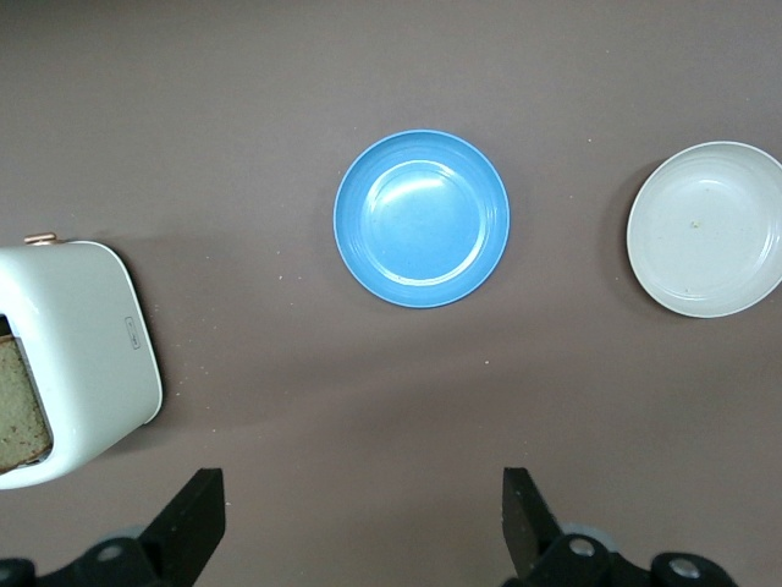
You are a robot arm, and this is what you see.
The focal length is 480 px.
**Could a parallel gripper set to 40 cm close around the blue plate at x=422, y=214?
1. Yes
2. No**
1

